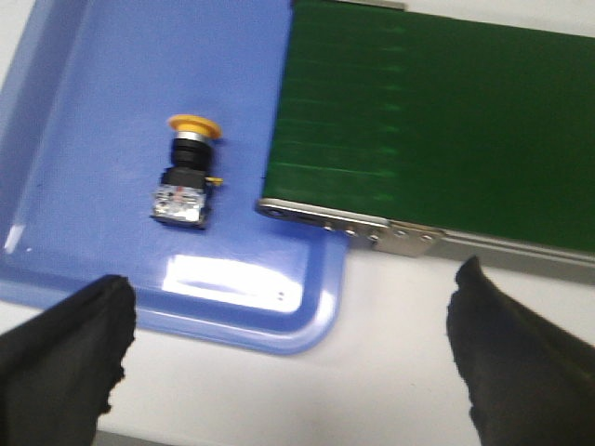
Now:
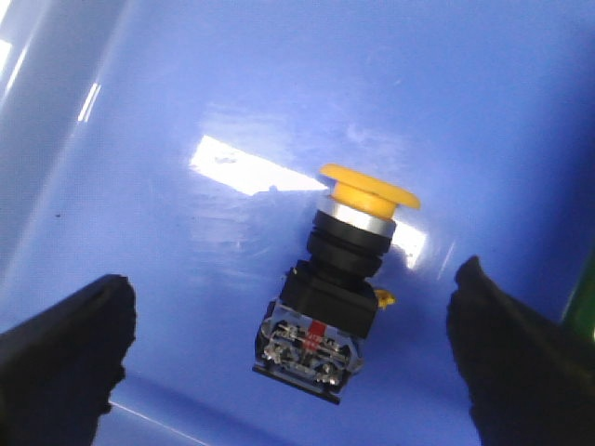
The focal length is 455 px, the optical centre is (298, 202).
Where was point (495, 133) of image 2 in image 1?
[261, 98]
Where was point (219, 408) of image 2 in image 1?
[143, 263]
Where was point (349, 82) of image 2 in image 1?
[185, 90]
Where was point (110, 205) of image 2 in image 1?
[67, 172]
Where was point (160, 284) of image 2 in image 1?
[100, 206]
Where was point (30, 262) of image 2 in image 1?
[26, 210]
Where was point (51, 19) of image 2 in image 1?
[29, 83]
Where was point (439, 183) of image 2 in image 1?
[239, 126]
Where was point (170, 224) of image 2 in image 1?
[102, 174]
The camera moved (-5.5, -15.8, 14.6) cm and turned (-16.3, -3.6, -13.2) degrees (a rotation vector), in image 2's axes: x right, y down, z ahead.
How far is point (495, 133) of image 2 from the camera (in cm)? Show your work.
In image 1: (261, 98)
Lens distortion: small
With the camera's turn undone = (261, 98) rotated by (16.3, 3.6, 13.2) degrees = (331, -54)
Parallax in y = -54 - 133 = -187 px
Pixels from centre = -54 - 202 = -256 px
Depth = (focal length · move down - pixels from centre · move ahead) / parallax = (455 · (-15.8) - (-256) · 14.6) / (-187) = (-7189 - (-3737.6)) / (-187) = -3451.4 / (-187) = 18.5 cm
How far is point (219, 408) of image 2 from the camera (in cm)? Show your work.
In image 1: (143, 263)
Lens distortion: small
With the camera's turn undone = (143, 263) rotated by (16.3, 3.6, 13.2) degrees = (178, 100)
Parallax in y = 100 - 408 = -308 px
Pixels from centre = 100 - 202 = -102 px
Depth = (focal length · move down - pixels from centre · move ahead) / parallax = (455 · (-15.8) - (-102) · 14.6) / (-308) = (-7189 - (-1489.2)) / (-308) = -5699.8 / (-308) = 18.5 cm
